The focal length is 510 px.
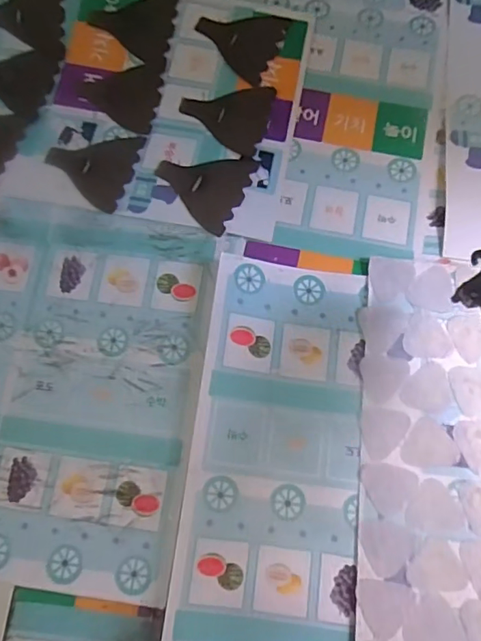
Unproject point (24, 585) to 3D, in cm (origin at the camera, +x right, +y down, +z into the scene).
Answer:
(-24.7, 30.4, 58.1)

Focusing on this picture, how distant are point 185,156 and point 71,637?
603mm

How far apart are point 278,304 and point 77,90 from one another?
0.427 meters

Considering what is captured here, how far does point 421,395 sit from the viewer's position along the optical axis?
608 millimetres

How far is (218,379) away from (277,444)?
0.339 ft

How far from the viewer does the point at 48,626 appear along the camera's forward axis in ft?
1.870

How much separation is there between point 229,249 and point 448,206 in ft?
0.979

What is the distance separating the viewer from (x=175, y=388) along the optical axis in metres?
0.615

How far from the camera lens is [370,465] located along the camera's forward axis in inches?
23.34

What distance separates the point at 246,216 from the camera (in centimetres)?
66.8

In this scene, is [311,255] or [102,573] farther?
[311,255]

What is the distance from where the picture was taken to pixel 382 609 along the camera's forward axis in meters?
0.547

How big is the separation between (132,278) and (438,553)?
1.595 ft

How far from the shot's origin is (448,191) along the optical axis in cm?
67.9

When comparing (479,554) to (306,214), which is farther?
(306,214)

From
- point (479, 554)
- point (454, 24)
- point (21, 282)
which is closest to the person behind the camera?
point (479, 554)

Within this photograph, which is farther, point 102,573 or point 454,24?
point 454,24

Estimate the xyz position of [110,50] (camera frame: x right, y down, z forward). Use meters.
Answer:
(-0.190, -0.395, 0.741)

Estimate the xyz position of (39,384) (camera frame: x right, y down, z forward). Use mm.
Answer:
(-251, 80, 632)

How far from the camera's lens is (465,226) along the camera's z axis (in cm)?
66.4

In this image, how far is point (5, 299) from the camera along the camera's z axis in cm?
66.6

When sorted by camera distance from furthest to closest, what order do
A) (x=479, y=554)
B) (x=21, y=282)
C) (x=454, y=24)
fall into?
(x=454, y=24), (x=21, y=282), (x=479, y=554)

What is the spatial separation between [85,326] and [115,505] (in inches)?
8.71
